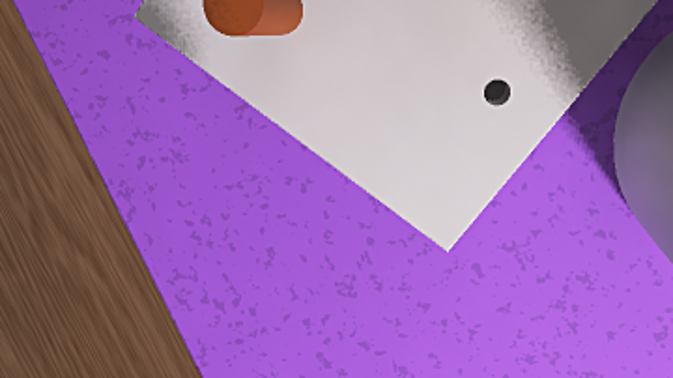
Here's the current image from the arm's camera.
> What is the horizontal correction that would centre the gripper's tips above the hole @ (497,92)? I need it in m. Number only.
0.067
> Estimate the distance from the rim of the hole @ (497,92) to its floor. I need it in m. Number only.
0.014
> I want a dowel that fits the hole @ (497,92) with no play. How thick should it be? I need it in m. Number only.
0.007
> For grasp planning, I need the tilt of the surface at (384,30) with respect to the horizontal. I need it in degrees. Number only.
0
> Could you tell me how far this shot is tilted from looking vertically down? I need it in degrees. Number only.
15
